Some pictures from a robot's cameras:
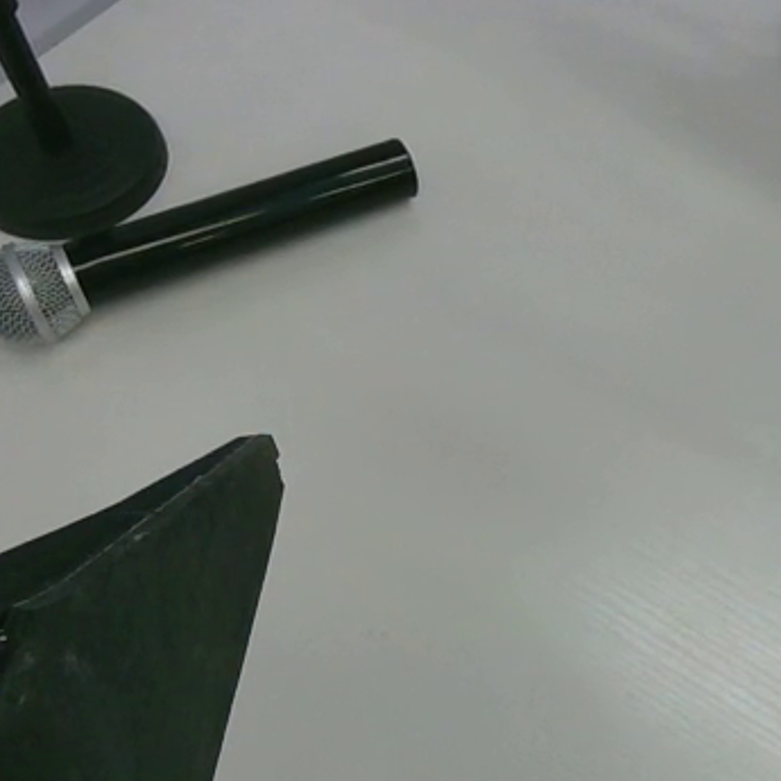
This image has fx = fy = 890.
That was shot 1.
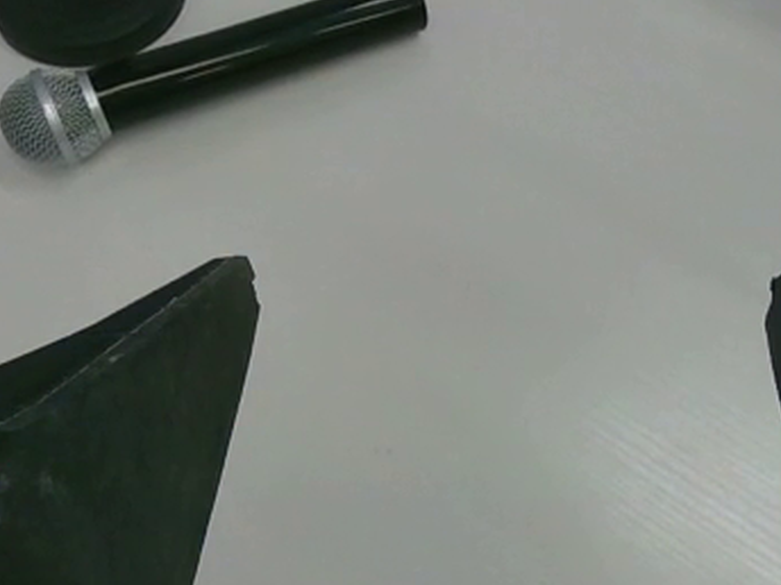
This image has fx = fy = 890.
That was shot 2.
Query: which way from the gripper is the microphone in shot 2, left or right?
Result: left
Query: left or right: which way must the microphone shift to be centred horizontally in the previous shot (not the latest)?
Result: right
